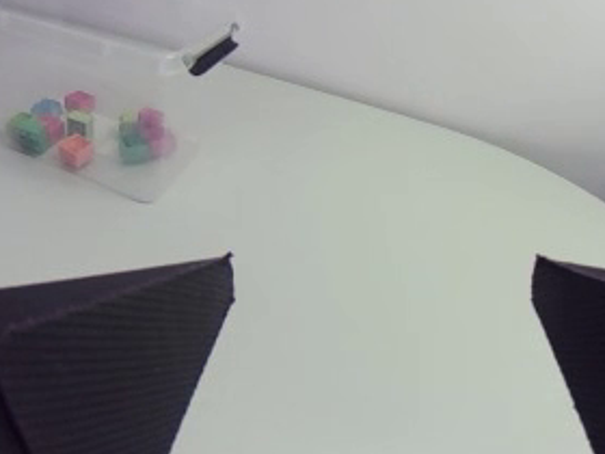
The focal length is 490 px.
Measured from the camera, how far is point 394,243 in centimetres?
54.0

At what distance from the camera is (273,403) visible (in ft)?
1.195

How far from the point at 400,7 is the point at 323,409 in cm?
62.2

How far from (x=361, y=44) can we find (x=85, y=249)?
55.6cm

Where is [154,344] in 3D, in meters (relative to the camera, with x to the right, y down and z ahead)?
(-0.025, 0.020, 0.078)

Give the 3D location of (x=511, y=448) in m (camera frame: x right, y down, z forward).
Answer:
(0.160, 0.191, 0.352)

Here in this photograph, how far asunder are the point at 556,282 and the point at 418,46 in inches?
29.17

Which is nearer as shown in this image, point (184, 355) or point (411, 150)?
point (184, 355)

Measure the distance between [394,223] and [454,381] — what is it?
220 millimetres

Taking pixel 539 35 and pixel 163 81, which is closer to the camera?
pixel 163 81

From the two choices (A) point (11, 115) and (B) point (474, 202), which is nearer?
(A) point (11, 115)

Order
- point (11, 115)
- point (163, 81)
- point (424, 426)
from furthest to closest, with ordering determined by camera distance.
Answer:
1. point (11, 115)
2. point (163, 81)
3. point (424, 426)

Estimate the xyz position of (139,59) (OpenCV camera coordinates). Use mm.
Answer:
(-143, -135, 385)

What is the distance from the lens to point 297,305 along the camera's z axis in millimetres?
447

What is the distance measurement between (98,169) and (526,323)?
1.579ft

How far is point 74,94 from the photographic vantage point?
44.0cm

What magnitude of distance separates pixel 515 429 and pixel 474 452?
1.90 inches

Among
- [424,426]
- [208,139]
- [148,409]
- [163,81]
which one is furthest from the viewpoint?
[208,139]

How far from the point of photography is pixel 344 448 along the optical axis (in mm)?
342

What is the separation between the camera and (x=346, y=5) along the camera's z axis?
0.738 meters

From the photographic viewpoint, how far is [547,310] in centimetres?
9.4

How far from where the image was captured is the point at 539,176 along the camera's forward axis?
736mm

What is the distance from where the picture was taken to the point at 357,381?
0.393 metres
